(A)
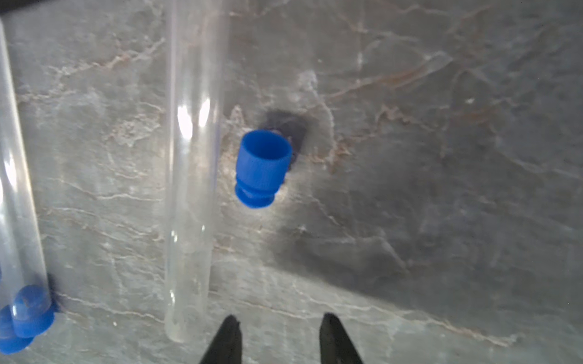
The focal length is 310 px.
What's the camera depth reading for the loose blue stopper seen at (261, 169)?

8.5 centimeters

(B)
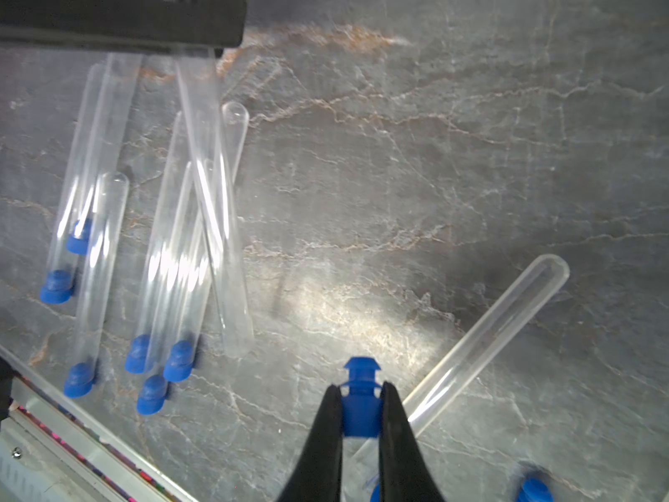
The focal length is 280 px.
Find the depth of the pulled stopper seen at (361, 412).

8.4 centimeters

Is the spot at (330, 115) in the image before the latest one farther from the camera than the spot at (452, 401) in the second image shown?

no

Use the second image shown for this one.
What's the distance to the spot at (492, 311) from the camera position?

12.6 centimeters

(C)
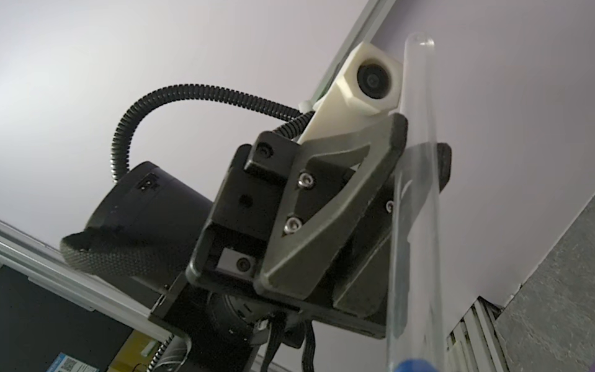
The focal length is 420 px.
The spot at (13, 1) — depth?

62.6 centimeters

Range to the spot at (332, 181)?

18.0 centimeters

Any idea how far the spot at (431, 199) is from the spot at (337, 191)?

6.2 centimeters

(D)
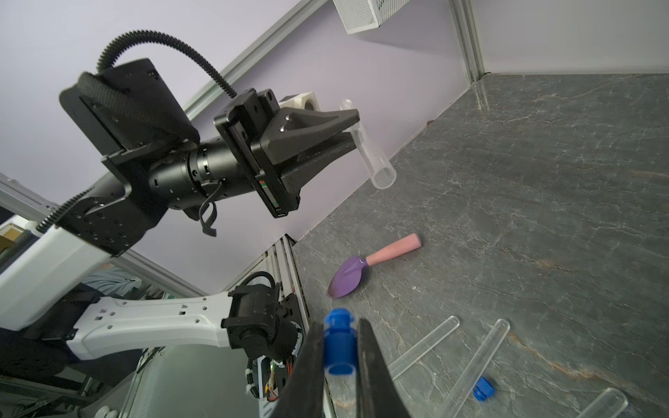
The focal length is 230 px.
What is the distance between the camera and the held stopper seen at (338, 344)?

8.4 centimeters

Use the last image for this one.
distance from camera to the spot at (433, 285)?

36.7 centimeters

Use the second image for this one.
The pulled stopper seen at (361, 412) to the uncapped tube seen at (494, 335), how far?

8.1 centimeters

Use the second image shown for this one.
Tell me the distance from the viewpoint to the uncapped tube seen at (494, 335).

12.7 centimeters

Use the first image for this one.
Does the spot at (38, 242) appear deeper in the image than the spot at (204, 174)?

yes

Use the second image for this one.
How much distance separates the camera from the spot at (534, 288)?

11.7 centimeters

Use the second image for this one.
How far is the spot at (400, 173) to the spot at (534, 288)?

7.7 centimeters

